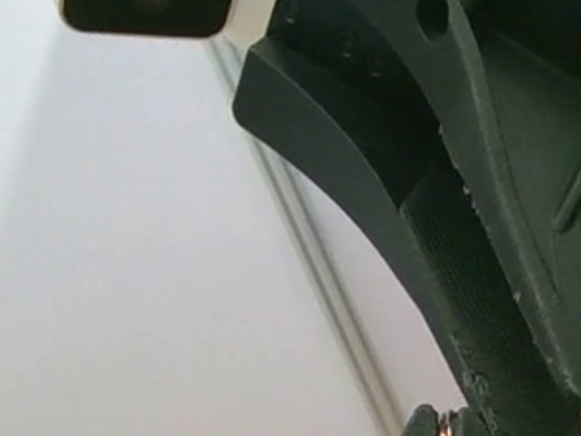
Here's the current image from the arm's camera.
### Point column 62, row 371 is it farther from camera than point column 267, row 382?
No.

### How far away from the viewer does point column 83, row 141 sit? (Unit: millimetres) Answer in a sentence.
It's roughly 902mm from the lens.

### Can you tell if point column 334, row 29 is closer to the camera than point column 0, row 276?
Yes.

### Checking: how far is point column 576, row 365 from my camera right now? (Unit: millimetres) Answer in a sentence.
I'd say 119mm.

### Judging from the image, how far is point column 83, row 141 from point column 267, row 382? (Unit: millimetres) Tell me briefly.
approx 327mm

